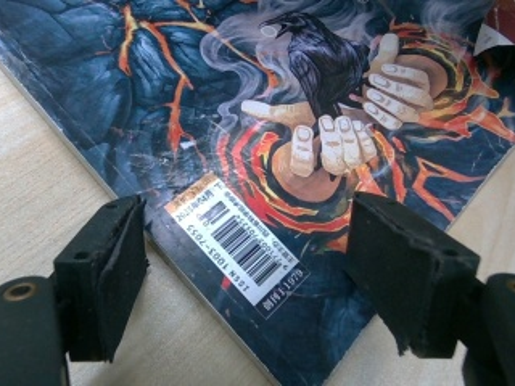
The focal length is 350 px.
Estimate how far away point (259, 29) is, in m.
0.149
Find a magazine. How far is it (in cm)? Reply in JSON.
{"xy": [240, 108], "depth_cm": 12.7}
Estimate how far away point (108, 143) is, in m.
0.114
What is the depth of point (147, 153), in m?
0.114
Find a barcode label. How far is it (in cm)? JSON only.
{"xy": [264, 271], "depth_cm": 10.0}
